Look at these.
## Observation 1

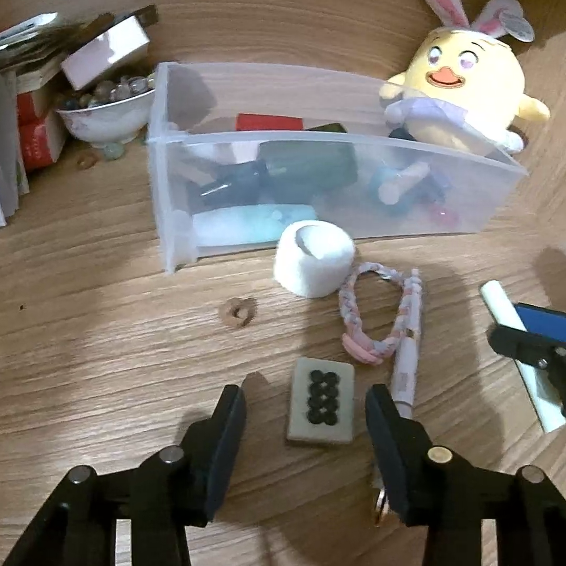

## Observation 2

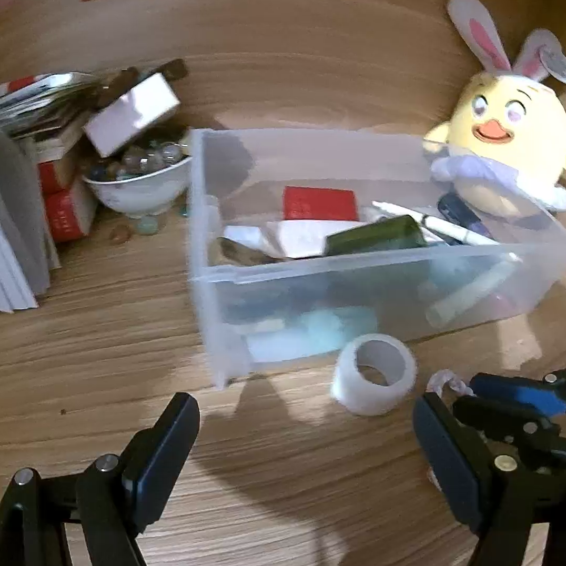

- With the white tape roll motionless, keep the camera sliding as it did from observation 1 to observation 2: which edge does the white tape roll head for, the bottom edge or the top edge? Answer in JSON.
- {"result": "the bottom edge"}
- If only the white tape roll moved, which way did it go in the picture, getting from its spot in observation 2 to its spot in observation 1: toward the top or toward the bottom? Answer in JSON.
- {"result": "toward the top"}
